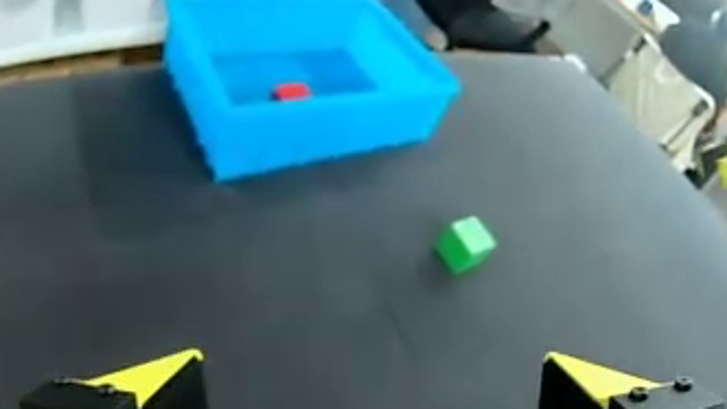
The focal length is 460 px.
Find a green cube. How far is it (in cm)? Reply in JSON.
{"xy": [467, 243], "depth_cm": 34.3}
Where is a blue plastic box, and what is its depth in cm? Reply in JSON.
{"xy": [296, 31], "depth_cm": 45.5}
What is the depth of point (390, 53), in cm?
46.3
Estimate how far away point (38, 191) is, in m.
0.262
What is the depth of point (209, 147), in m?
0.325
